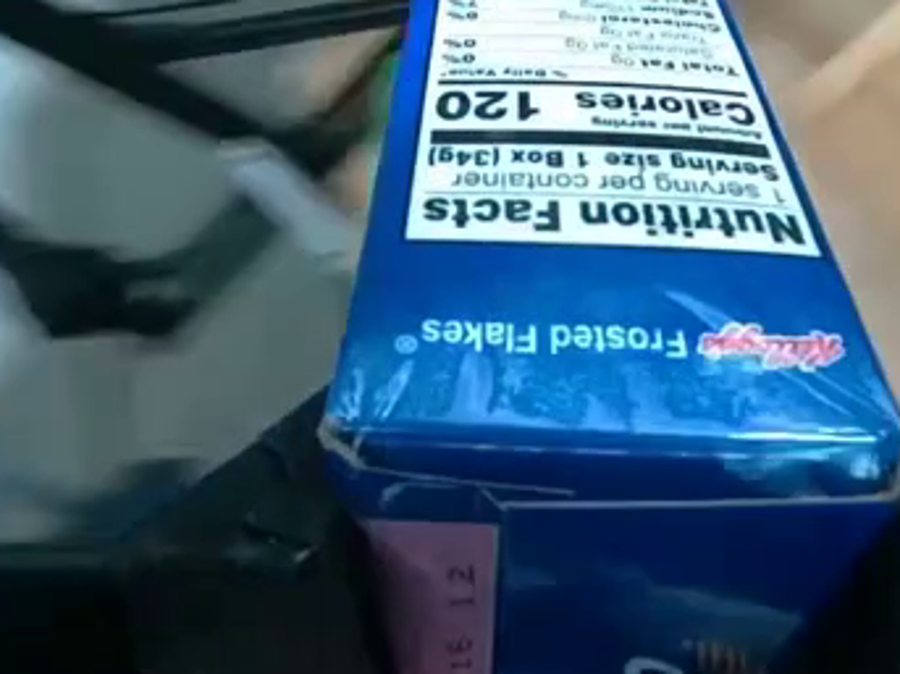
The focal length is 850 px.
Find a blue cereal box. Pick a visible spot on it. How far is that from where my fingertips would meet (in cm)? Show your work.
Where the fingertips would meet: at (570, 363), depth ~ 10.9 cm
Blue cereal box: at (620, 452), depth ~ 6.0 cm
Ahead = object depth - fingertip depth = 6.0 - 10.9 = -4.9 cm
Right of the fingertips ~ -0.1 cm
Down from the fingertips ~ -0.2 cm
Distance = sqrt(ahead**2 + right**2 + down**2) = sqrt((-4.9)**2 + (-0.1)**2 + (-0.2)**2) = 4.9 cm
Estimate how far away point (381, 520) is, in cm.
6.4
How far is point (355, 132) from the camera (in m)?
0.845
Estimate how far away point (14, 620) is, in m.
0.035
